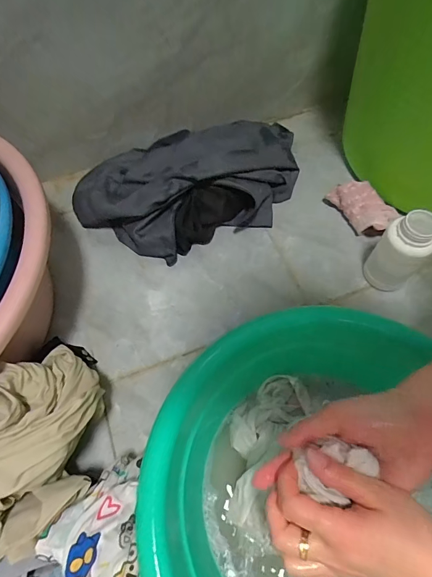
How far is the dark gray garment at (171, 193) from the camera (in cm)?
57.4
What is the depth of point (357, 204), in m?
0.540
